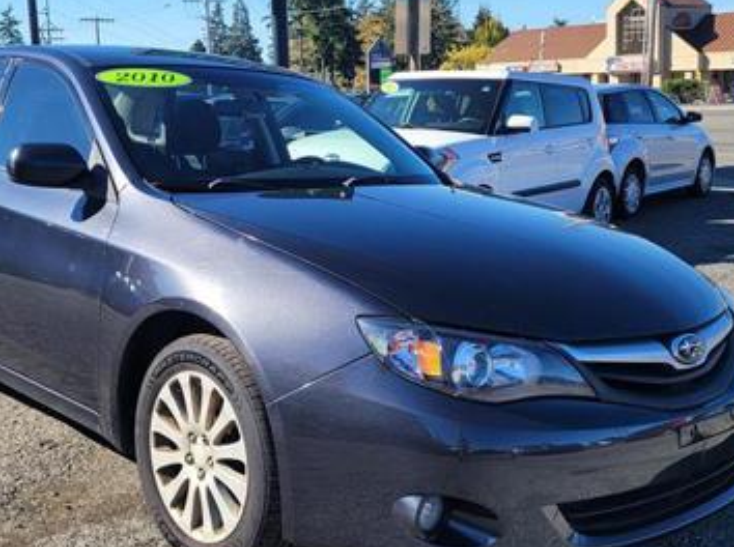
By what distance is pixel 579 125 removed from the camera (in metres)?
9.54

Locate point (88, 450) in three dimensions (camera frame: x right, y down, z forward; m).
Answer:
(-1.14, 0.73, 3.77)

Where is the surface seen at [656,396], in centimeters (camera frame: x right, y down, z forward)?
(78, 33, 260)

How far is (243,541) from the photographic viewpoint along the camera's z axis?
2.70 meters

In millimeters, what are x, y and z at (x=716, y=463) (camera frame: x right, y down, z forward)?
(994, 537, 2772)

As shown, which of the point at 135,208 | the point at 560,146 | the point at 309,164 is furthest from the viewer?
the point at 560,146

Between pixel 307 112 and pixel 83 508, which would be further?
pixel 307 112

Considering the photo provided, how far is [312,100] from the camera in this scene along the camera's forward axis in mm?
4302

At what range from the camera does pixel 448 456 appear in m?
2.37

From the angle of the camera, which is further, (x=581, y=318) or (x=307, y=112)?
(x=307, y=112)

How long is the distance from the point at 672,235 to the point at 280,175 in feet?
23.6

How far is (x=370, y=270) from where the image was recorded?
2.64m

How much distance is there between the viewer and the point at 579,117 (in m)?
9.65

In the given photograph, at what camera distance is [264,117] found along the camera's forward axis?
12.9ft

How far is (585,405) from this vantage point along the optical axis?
2.47 m

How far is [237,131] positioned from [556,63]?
77530 millimetres

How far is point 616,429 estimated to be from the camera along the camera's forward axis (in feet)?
8.07

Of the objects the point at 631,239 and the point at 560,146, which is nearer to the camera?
the point at 631,239

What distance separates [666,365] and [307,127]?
201 centimetres

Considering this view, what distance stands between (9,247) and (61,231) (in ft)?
1.15

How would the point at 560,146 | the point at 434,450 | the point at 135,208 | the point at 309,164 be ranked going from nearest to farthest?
the point at 434,450 → the point at 135,208 → the point at 309,164 → the point at 560,146

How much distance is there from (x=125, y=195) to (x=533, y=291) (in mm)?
1429

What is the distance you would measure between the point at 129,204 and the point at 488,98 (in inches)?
235
